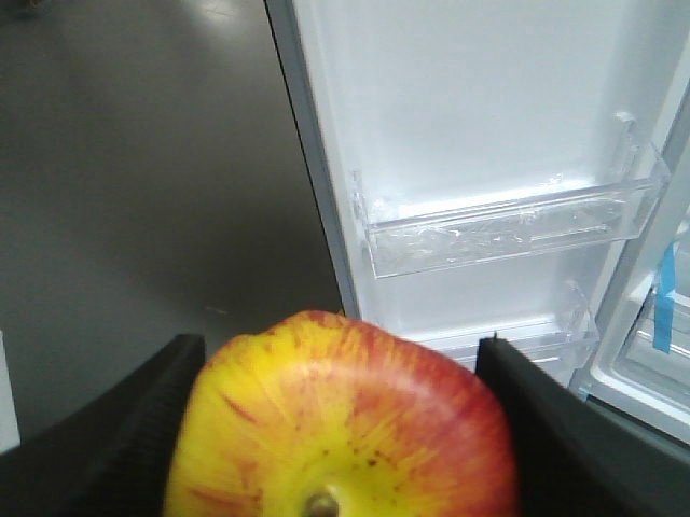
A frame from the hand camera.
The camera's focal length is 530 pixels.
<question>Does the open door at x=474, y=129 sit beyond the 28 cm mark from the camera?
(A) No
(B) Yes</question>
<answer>B</answer>
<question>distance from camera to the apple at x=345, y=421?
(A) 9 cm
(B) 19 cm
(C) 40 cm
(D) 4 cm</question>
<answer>A</answer>
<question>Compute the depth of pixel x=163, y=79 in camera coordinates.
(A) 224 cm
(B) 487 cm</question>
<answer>A</answer>
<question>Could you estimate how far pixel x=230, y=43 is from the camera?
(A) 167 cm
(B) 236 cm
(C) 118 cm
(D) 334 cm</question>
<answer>B</answer>
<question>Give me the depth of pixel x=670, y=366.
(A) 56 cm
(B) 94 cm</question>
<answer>B</answer>
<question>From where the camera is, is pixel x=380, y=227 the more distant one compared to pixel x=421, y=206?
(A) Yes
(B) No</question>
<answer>B</answer>
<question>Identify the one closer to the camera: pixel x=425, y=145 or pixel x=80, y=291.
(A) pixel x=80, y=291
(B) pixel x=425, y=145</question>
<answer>B</answer>
